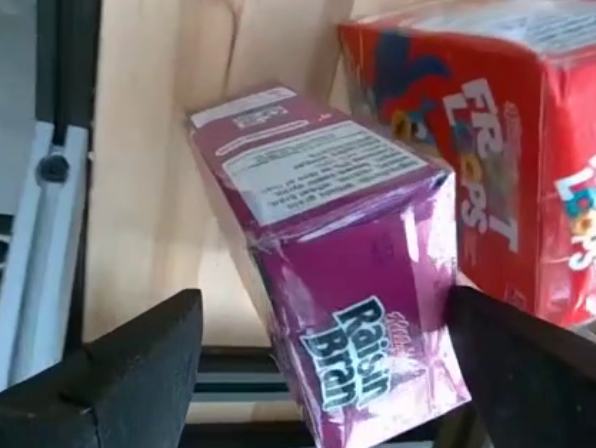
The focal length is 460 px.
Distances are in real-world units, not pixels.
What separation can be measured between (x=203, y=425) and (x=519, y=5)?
22.4 centimetres

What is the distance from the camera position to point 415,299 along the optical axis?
99 mm

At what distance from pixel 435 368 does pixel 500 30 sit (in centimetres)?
7.8

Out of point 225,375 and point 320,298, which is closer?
point 320,298

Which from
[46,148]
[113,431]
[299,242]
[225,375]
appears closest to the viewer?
[113,431]

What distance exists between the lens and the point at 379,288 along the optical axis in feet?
0.31

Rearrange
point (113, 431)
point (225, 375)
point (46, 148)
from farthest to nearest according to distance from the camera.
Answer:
point (225, 375)
point (46, 148)
point (113, 431)

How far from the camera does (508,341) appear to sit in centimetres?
8.2

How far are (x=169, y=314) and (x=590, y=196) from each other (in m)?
0.09

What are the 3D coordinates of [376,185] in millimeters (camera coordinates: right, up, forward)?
(15, 8, 92)

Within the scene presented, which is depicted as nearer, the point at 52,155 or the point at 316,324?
the point at 316,324

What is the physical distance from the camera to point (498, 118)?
0.348 feet

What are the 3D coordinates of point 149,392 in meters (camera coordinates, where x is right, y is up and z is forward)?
(-0.024, -0.027, 0.074)

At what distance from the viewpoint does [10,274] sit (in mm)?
152

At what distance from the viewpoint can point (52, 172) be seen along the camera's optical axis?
17.1 centimetres

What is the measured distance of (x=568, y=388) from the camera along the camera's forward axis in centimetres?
6.8

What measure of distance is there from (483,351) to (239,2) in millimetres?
150

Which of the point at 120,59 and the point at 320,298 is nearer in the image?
the point at 320,298

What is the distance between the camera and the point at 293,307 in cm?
9.0

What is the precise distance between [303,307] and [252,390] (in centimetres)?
16.3

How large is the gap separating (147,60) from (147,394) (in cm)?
13.9

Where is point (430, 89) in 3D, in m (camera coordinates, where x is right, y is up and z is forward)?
(0.037, 0.038, 0.131)

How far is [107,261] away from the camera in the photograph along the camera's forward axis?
0.675 feet
